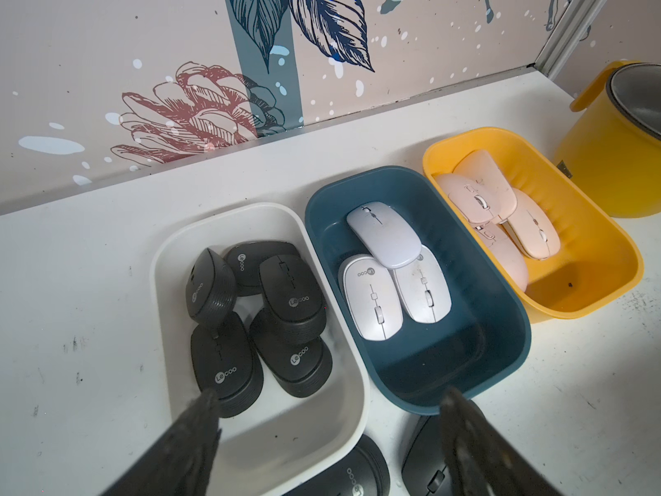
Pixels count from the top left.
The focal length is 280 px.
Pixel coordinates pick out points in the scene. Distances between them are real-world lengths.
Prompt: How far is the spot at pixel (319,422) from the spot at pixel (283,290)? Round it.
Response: They're about 12 cm apart.

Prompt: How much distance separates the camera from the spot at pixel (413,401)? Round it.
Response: About 28 cm from the camera.

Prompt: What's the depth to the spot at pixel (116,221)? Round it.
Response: I'd say 38 cm.

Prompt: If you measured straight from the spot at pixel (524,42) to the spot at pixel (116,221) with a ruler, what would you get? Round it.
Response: Close to 82 cm.

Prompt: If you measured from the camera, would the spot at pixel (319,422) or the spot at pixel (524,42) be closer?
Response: The spot at pixel (319,422) is closer.

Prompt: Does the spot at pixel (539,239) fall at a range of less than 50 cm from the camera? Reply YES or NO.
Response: YES

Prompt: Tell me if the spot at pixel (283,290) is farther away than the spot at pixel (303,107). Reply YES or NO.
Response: NO

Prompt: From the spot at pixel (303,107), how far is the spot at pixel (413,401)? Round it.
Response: They're about 45 cm apart.

